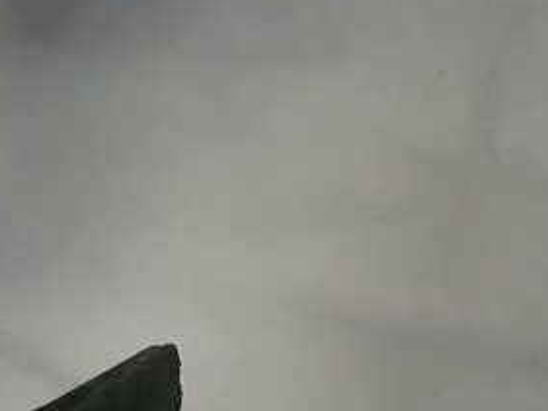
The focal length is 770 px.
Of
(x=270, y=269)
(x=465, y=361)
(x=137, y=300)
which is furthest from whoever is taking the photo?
(x=137, y=300)

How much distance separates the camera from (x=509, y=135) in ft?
0.699

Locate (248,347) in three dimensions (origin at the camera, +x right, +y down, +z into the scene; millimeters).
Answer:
(-8, 47, 254)

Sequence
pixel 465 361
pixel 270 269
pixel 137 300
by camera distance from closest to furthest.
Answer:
pixel 465 361, pixel 270 269, pixel 137 300

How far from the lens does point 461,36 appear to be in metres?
0.220

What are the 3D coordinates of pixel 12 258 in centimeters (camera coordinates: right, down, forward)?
(-9.6, 2.0, 30.0)

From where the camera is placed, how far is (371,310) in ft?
0.765

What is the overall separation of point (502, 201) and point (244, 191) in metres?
0.084

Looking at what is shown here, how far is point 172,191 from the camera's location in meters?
0.267

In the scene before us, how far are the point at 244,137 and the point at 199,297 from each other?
5.6 cm

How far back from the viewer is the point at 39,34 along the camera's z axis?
0.291m

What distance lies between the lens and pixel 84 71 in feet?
0.927

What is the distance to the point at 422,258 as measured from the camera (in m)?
0.226

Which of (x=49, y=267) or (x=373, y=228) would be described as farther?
(x=49, y=267)

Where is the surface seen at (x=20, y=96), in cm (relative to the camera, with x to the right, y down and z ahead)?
(-9.0, -3.9, 29.6)

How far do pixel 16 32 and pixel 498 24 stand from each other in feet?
0.575

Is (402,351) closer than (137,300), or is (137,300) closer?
(402,351)

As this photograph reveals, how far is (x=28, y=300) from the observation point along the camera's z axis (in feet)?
0.974

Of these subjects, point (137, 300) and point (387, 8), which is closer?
point (387, 8)

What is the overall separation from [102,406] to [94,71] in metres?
0.188

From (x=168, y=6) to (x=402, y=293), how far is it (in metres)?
0.123

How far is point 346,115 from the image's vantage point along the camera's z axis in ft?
0.777

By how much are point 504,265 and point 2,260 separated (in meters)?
0.188
